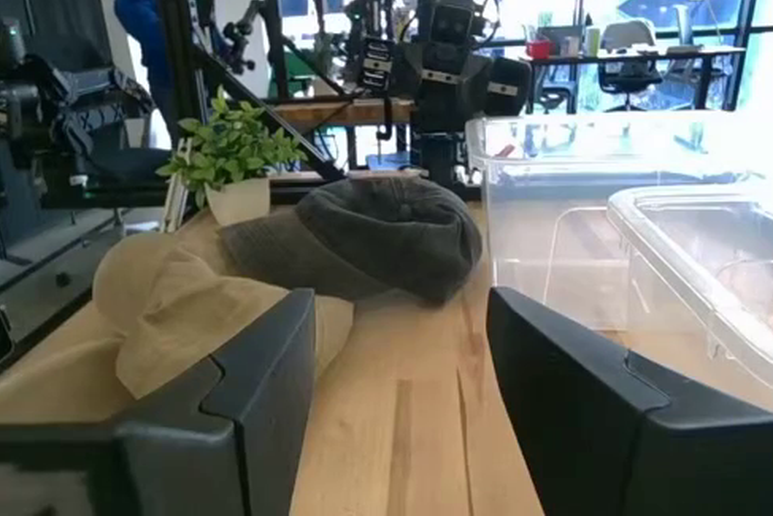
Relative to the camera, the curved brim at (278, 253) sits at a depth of 44.2cm.
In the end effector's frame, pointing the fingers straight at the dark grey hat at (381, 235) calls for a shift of 0.6cm to the right and 11.0cm down.
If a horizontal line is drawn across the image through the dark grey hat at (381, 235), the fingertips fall below it.
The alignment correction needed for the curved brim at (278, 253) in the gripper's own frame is 8.3cm to the left and 11.7cm down.
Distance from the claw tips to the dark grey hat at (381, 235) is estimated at 35.1cm.
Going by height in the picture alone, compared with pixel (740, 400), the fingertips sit higher.
